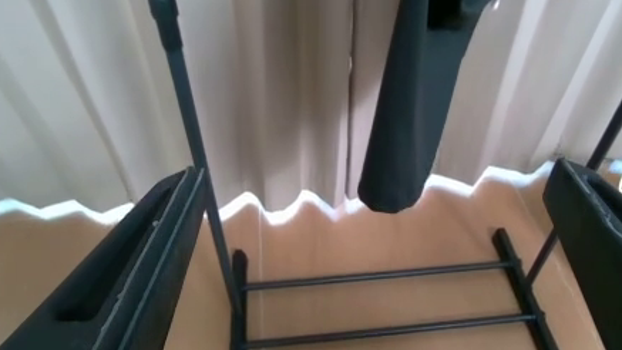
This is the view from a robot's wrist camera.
| the spot at pixel (483,94) depth from viewpoint | 1.27 m |
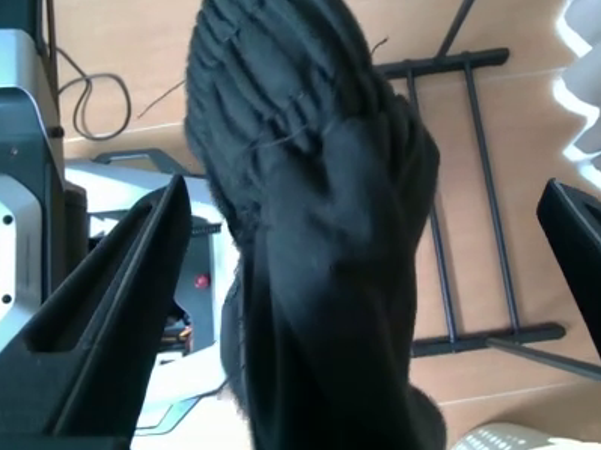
| the spot at pixel (160,115) depth from viewpoint | 1.39 m |
